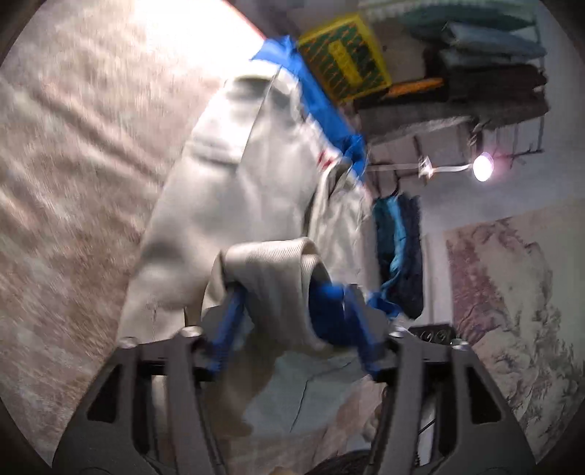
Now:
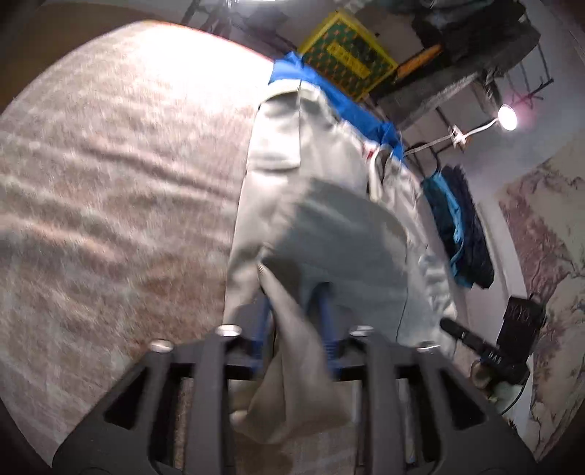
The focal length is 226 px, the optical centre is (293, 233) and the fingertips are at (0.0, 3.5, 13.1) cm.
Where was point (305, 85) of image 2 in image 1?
[283, 75]
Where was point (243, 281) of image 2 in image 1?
[151, 276]
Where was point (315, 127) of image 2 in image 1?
[275, 121]
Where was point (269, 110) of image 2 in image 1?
[232, 90]
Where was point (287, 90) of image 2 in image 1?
[261, 74]
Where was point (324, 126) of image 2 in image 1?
[285, 123]
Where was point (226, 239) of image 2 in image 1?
[139, 225]
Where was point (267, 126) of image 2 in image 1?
[223, 108]
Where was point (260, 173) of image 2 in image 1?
[195, 159]
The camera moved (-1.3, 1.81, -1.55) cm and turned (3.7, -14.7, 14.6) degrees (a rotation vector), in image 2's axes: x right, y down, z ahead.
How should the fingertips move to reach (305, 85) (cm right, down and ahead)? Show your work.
In image 1: (283, 75)
Lens distortion: too large to triangulate
Estimated depth ≈ 23.9 cm
Right of the camera ≈ 1.5 cm
Down from the camera ≈ -18.5 cm
From the fingertips = (right, down, depth) - fingertips = (1.5, -18.5, 23.9) - (0.0, 3.5, 13.1) = (1.5, -22.0, 10.8) cm
If I closed now, would that point be between the fingertips? no
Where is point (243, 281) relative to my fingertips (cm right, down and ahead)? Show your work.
In image 1: (151, 276)
Lens distortion: too large to triangulate
Estimated depth ≈ 13.3 cm
Right of the camera = (x - centre x) * depth / focal length = (243 - 293) * 13.3 / 226 = -2.9 cm
Down from the camera = (y - centre y) * depth / focal length = (281 - 233) * 13.3 / 226 = 2.8 cm
From the fingertips = (right, down, depth) - fingertips = (-2.9, 2.8, 13.3) - (0.0, 3.5, 13.1) = (-2.9, -0.7, 0.2) cm
If I closed now, would that point be between the fingertips? maybe
